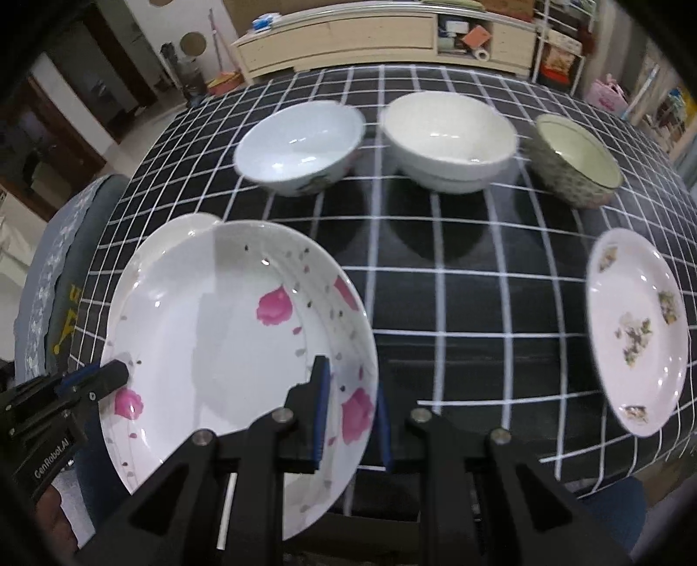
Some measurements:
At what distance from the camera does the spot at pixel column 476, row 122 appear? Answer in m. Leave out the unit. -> 0.185
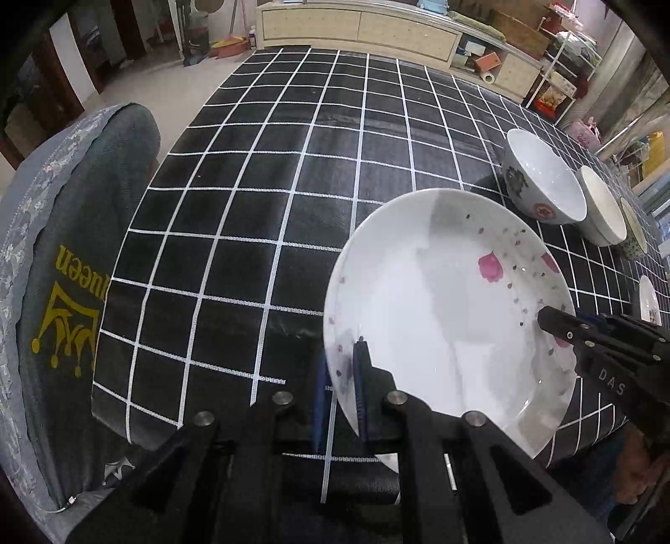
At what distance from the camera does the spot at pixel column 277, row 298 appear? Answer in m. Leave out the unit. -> 0.170
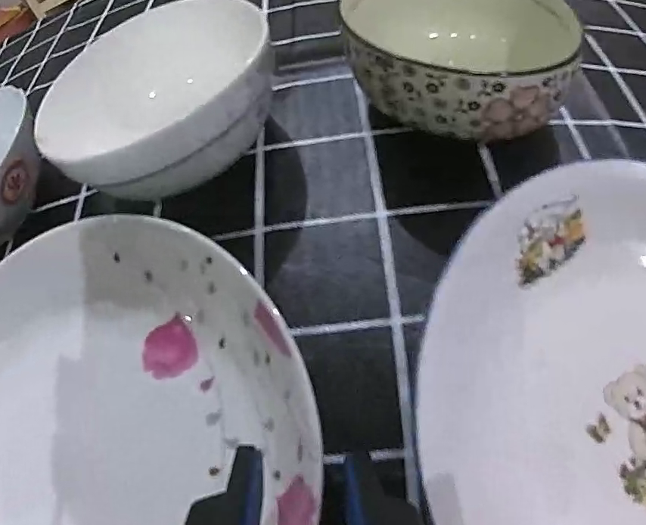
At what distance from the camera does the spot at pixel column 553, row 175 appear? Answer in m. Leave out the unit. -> 0.147
